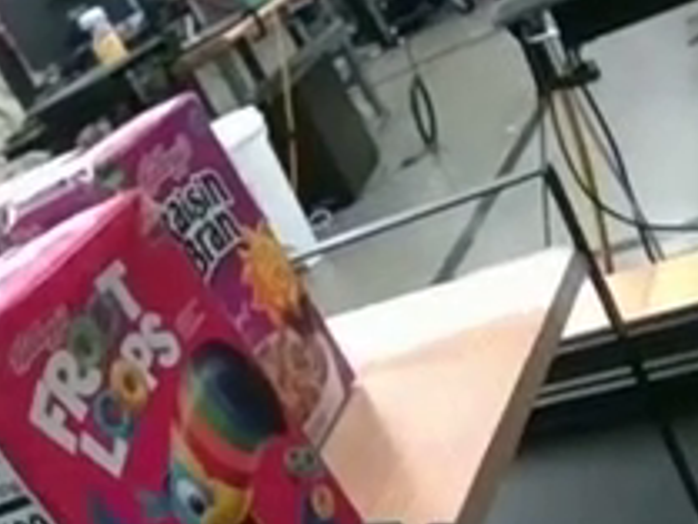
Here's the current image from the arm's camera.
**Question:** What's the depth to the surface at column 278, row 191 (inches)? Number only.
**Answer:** 152.2

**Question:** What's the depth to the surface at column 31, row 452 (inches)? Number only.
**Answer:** 7.6

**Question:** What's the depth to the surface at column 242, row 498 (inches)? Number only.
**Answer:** 9.1

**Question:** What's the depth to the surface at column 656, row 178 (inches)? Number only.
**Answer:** 122.5

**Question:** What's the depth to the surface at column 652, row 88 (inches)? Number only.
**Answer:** 150.3

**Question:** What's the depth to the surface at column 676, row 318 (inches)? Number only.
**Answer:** 23.8

